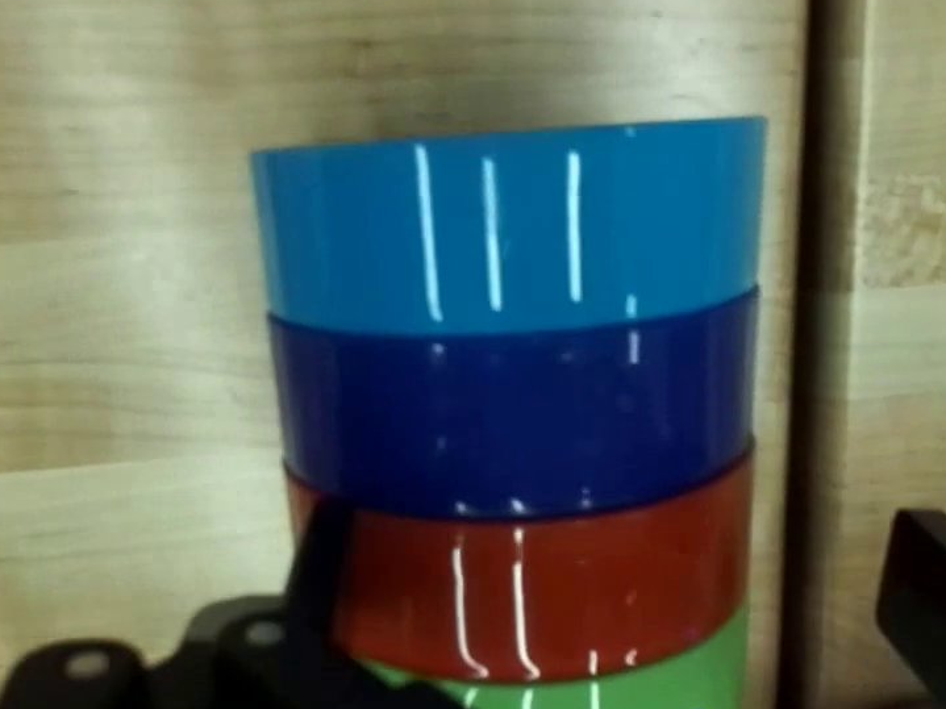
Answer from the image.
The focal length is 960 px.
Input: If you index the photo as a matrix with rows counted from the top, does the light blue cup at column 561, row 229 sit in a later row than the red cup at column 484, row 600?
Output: No.
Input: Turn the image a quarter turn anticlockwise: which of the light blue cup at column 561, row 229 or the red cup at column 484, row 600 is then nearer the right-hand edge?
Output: The red cup.
